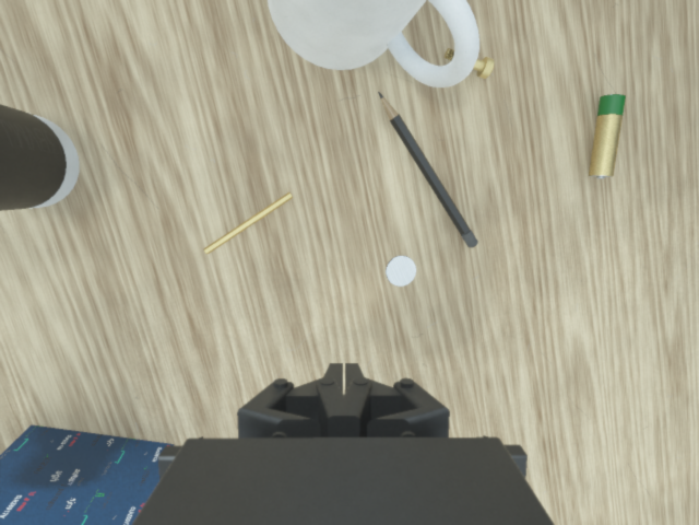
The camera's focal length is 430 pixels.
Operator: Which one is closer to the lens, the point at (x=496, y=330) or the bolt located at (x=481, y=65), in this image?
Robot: the bolt located at (x=481, y=65)
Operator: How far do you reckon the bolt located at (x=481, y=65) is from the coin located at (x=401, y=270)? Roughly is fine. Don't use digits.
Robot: five inches
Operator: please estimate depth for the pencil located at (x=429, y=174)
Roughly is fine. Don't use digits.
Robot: ten inches
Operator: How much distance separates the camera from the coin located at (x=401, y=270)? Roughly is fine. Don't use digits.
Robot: eleven inches
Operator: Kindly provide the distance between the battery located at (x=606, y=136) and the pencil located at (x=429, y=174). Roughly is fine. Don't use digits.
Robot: five inches
